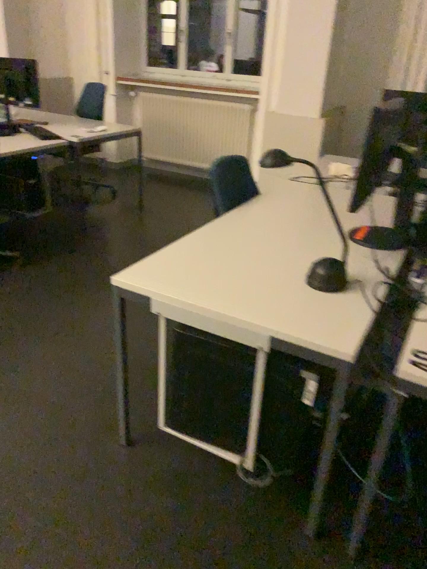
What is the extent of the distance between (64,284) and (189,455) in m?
1.61

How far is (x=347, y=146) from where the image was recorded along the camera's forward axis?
4.28 m

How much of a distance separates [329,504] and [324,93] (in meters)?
3.61

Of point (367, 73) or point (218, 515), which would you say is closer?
point (218, 515)

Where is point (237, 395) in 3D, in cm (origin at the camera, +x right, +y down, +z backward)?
(8, 37, -151)

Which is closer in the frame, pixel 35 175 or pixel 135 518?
pixel 135 518

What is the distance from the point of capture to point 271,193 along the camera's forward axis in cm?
261

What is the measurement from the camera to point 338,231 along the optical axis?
5.22 feet

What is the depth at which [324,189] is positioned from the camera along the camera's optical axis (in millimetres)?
2721

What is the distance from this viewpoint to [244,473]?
1705mm

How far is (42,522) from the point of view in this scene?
1534 mm

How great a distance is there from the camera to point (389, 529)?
1580 mm

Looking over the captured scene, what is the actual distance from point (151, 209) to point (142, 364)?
94.2 inches

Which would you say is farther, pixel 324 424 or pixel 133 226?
pixel 133 226

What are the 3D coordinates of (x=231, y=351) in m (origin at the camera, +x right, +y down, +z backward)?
(0.06, 0.22, -1.45)

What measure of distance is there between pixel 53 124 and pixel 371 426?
3.67 meters

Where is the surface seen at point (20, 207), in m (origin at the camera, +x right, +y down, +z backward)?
(-1.48, -0.55, -3.63)

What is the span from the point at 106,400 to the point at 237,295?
96 cm

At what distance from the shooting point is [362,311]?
1417 millimetres

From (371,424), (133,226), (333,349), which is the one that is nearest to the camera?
(333,349)

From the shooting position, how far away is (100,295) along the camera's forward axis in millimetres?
2893

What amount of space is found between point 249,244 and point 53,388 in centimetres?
110

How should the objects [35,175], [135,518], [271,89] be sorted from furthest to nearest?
[271,89], [35,175], [135,518]
